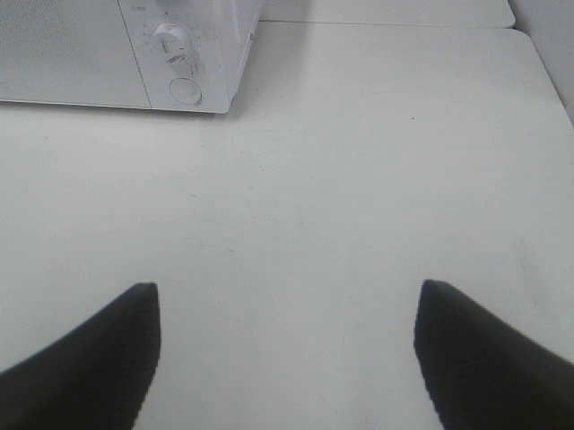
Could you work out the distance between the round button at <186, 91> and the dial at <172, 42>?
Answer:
I get 7.2 cm.
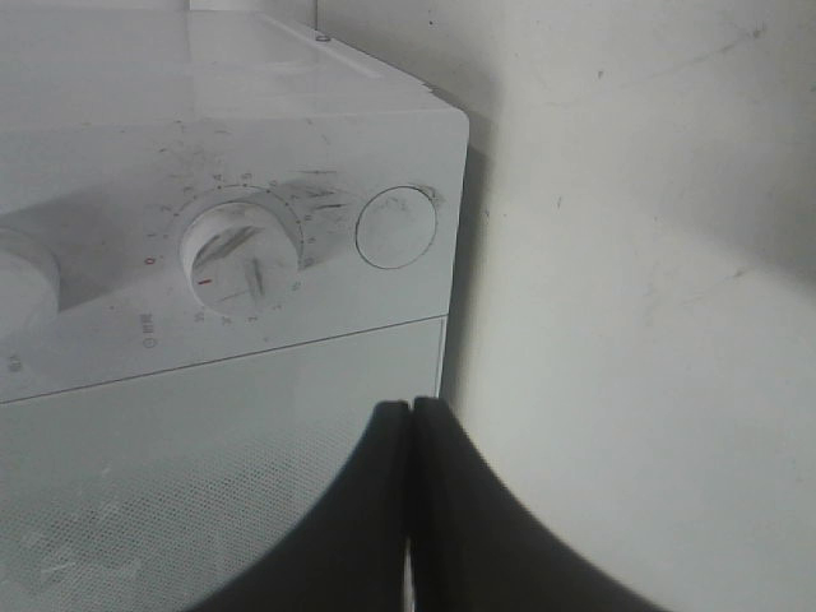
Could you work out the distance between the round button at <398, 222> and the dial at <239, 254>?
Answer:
I get 6.8 cm.
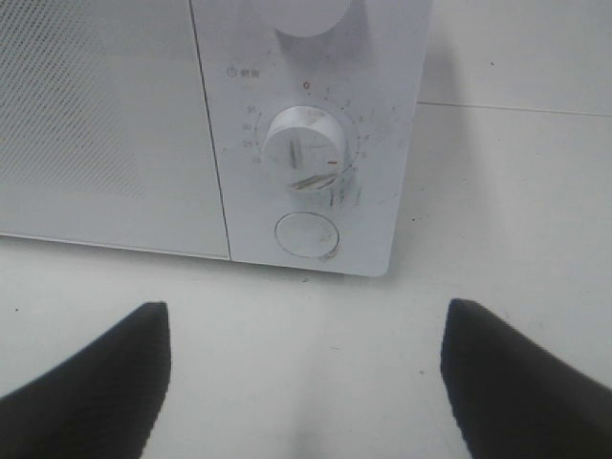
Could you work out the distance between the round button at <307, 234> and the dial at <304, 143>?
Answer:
I get 7.2 cm.
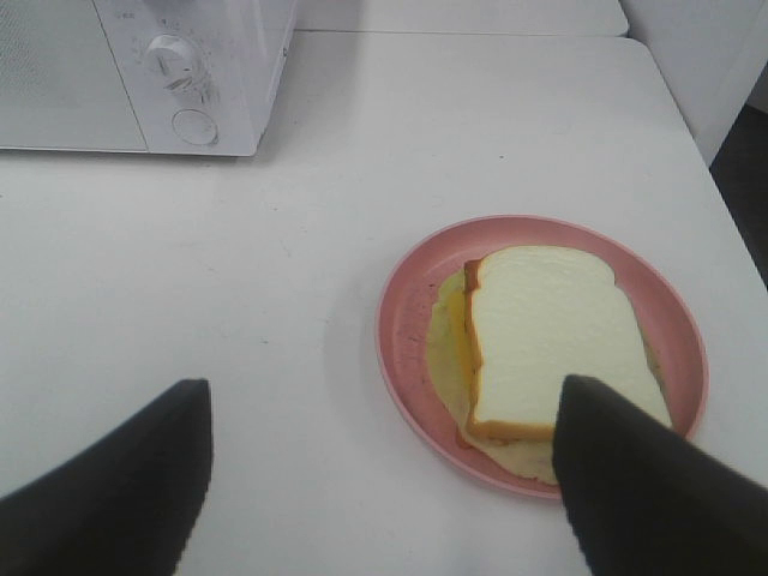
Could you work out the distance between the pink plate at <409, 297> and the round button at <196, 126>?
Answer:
I get 23.2 cm.
